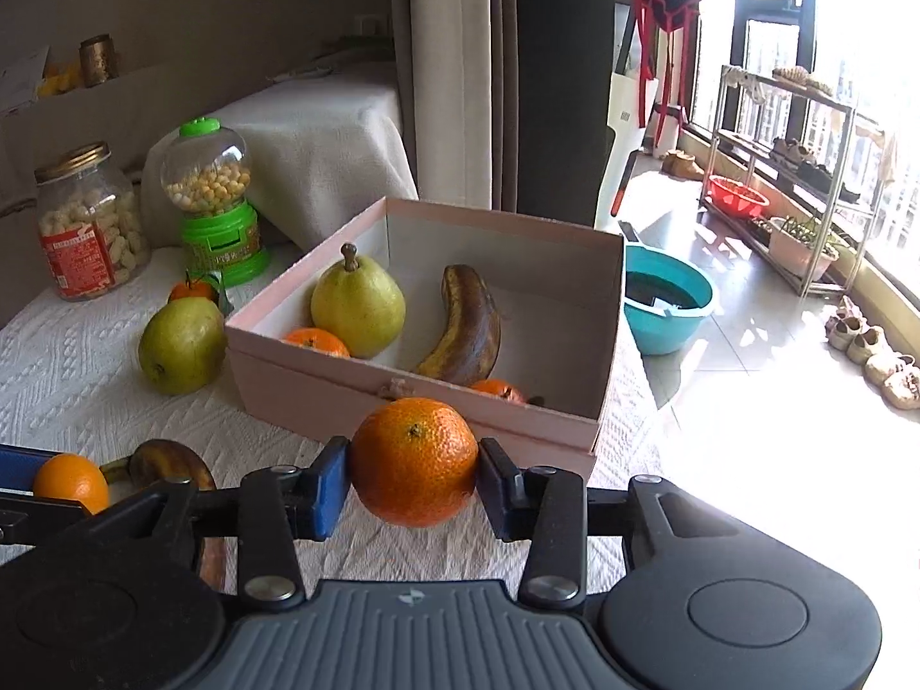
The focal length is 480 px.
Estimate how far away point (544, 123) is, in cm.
86.8
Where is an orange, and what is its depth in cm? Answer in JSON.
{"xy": [414, 450], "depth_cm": 11.9}
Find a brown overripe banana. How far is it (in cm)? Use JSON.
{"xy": [464, 354], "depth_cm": 27.1}
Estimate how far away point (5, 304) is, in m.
0.584
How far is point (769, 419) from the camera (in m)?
0.930
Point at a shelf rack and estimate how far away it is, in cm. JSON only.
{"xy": [804, 285], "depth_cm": 134.2}
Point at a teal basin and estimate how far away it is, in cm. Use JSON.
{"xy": [664, 328], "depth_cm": 104.0}
